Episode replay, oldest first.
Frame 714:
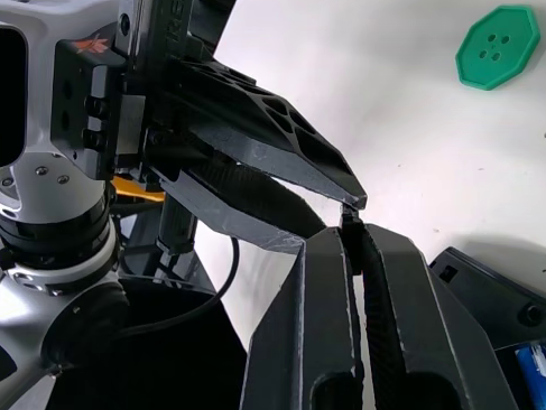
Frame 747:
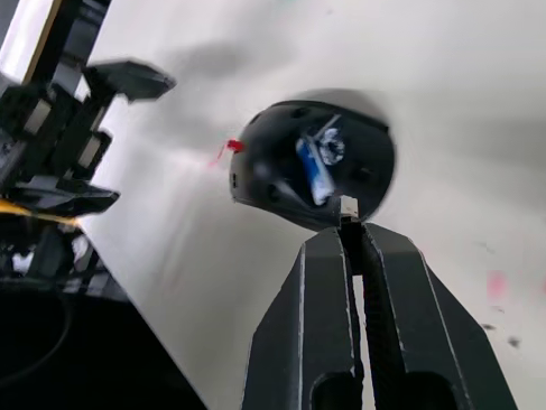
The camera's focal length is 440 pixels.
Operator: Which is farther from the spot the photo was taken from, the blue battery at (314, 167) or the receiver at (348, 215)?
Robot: blue battery
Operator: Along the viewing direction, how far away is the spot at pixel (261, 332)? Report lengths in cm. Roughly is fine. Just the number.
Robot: 7
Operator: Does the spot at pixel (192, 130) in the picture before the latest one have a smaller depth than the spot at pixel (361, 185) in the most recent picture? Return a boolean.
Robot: True
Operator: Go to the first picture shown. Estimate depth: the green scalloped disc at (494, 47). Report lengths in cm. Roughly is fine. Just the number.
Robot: 22
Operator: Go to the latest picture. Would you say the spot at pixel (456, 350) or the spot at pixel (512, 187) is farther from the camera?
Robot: spot at pixel (512, 187)
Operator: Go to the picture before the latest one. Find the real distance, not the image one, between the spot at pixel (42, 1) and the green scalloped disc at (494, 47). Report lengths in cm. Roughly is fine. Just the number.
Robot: 21
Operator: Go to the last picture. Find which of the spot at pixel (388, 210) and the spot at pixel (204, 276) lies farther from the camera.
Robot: spot at pixel (204, 276)
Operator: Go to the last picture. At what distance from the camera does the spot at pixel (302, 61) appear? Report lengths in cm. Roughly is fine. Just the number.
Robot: 26
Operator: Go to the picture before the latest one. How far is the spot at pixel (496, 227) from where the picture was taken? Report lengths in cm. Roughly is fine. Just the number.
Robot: 20
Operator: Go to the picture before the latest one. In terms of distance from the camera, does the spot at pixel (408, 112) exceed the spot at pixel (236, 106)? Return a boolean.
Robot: True
